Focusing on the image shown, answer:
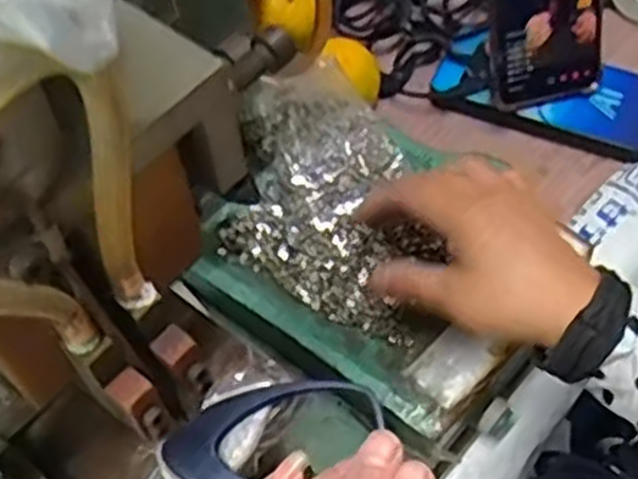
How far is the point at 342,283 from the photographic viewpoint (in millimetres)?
473

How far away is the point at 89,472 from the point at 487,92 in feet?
1.326

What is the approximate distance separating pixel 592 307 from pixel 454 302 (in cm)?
6.4

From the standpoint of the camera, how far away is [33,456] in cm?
30.8

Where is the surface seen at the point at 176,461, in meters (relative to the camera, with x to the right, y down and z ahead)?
(-0.048, 0.076, 0.293)

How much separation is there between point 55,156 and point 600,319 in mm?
261

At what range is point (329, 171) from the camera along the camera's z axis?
1.635 feet

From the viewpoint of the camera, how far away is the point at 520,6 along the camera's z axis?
0.564 meters

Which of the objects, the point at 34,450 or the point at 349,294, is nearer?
the point at 34,450

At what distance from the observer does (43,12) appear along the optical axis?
5.60 inches

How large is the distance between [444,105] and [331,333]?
9.52 inches

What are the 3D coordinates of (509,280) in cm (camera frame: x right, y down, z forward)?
(8.9, 2.0, 39.4)

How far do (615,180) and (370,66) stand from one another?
0.191 meters

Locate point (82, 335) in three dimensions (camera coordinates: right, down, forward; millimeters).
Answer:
(-62, 26, 234)

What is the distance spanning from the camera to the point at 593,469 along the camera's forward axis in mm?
570

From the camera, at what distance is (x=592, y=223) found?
563 mm

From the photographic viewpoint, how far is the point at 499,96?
0.598m

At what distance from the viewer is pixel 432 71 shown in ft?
2.123

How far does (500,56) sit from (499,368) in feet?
0.794
